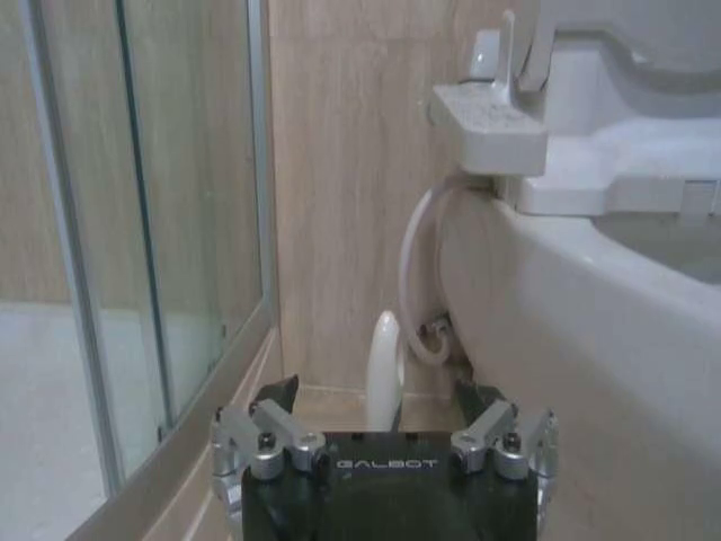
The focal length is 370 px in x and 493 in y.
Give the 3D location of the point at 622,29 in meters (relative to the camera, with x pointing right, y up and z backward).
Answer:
(0.278, 0.194, -0.387)

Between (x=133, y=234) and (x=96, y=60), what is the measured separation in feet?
0.476

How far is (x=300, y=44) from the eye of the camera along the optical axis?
27.36 inches

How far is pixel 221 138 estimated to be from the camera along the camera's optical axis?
2.076 ft

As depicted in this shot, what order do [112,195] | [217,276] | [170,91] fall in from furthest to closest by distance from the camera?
1. [217,276]
2. [170,91]
3. [112,195]

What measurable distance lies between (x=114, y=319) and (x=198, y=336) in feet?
0.688

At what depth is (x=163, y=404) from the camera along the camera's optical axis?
496 millimetres

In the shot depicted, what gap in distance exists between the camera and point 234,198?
678 millimetres

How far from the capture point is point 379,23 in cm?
67.6

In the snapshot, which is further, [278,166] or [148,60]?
[278,166]

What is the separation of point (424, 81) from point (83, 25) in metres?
0.514

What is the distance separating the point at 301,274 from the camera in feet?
2.447

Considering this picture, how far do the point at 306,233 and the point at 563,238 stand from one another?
1.657 feet

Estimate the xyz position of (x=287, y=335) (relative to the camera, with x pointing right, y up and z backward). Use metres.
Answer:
(-0.156, -0.098, -0.763)

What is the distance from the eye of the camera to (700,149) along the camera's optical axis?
40.1cm

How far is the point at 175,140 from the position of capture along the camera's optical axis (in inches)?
20.07

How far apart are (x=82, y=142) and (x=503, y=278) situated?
17.01 inches

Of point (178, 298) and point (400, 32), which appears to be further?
point (400, 32)

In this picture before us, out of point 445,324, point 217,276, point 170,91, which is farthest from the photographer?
point 445,324

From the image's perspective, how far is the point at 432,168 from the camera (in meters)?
0.701

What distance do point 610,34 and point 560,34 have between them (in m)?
0.052

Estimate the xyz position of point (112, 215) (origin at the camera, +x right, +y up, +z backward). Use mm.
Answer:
(-270, 46, -394)
